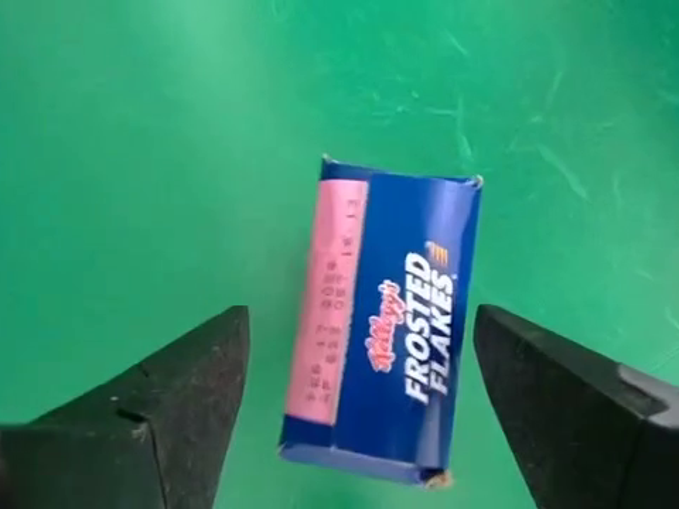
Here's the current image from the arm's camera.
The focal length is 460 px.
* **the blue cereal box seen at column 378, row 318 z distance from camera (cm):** 10
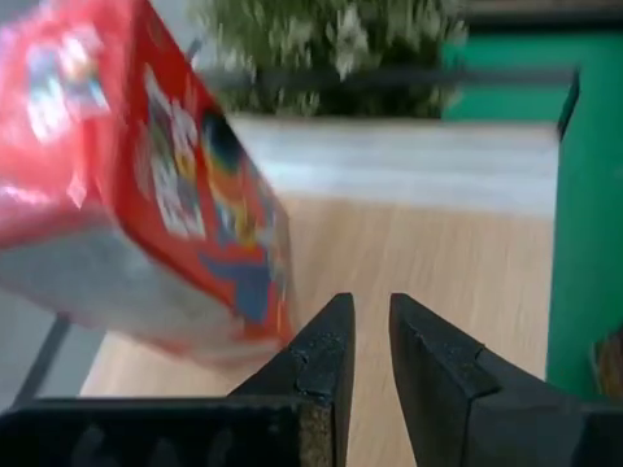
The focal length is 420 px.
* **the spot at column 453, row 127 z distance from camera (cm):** 20
